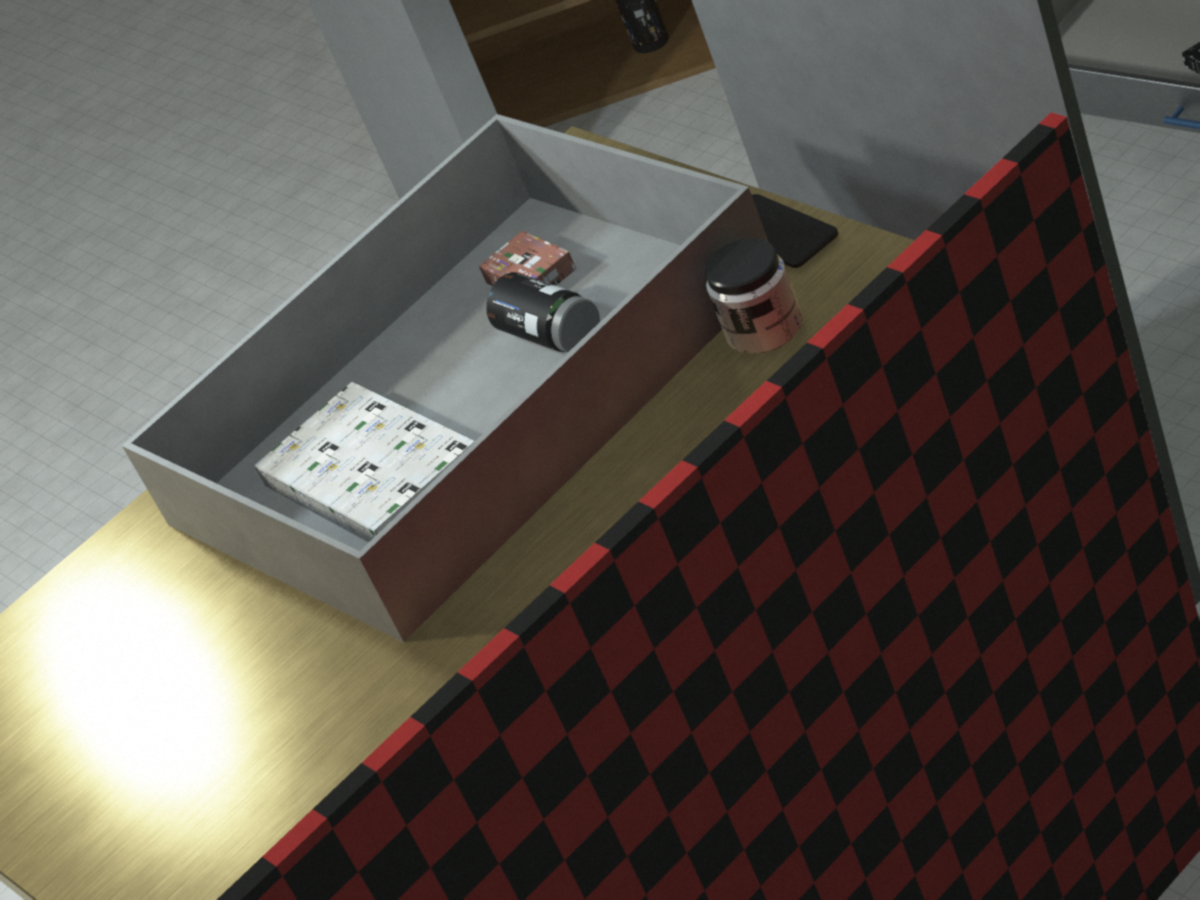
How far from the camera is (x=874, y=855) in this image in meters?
2.787

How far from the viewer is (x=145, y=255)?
495.1 cm

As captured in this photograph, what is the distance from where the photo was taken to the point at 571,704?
241.1cm

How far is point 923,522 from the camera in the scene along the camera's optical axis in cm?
267.3

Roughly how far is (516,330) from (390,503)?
0.269 metres

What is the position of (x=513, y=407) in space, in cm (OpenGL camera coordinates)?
(-8.7, 4.3, -275.8)

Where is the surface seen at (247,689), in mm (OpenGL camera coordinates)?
(-354, -240, -2760)

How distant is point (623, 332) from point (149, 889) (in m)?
0.740

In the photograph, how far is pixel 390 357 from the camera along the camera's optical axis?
309.4 centimetres

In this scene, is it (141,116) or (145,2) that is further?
(145,2)

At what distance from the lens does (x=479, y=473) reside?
274.4 centimetres

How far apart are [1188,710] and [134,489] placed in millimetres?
1953

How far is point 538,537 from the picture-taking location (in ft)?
9.146

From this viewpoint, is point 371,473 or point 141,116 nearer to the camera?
point 371,473

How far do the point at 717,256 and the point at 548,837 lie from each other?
71.7cm

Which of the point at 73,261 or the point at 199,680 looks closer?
the point at 199,680

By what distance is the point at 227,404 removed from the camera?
3.005 meters
